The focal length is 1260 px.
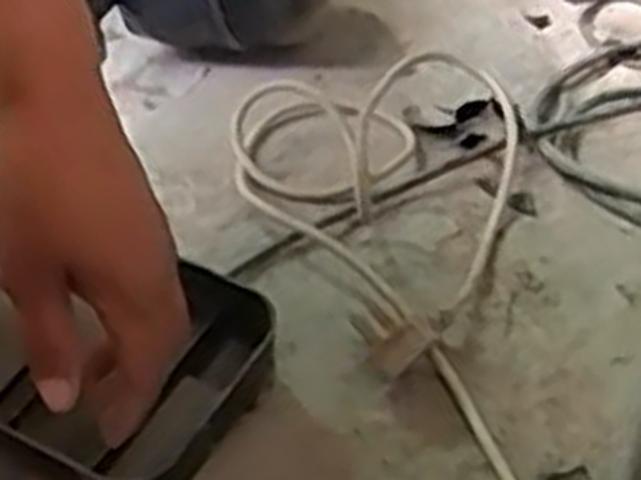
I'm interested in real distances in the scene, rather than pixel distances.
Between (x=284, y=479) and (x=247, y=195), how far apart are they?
21.8 centimetres

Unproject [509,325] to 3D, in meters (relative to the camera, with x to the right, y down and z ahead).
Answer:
(0.103, 0.047, 0.682)

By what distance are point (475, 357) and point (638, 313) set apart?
9.4 cm

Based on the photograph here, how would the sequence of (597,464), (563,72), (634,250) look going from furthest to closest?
(563,72)
(634,250)
(597,464)

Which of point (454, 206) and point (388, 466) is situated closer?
point (388, 466)

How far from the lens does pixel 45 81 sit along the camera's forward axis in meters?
0.462

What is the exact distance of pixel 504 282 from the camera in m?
0.708

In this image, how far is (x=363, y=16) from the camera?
0.951 meters

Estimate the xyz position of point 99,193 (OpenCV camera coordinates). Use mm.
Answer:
(-83, -17, 478)

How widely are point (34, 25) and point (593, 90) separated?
0.497 metres

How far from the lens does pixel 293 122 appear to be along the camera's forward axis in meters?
0.826

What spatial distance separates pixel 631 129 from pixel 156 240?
1.402ft

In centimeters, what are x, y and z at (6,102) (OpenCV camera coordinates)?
(-11.2, -4.9, 45.6)

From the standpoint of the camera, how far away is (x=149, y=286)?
1.619 feet

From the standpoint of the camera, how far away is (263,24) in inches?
33.16

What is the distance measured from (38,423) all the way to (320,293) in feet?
0.666

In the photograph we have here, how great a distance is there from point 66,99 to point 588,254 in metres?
0.361

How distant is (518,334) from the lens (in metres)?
0.677

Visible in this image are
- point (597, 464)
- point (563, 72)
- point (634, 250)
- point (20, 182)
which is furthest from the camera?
point (563, 72)

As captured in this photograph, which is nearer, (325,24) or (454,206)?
(454,206)

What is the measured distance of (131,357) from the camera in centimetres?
49.8

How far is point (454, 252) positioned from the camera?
0.736 metres
